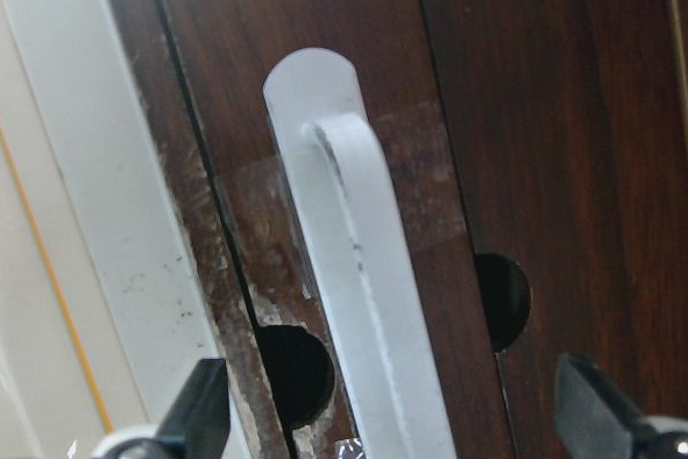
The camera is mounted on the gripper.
Measured in the wrist cam image, the long white bar handle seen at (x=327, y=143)'s vertical distance from the end effector's aim line is 6.1 centimeters up.
The lateral shift required before the jaws line up with the long white bar handle is 1.8 centimeters left.
From the viewpoint of this photo, the long white bar handle is 14.2 centimeters away.
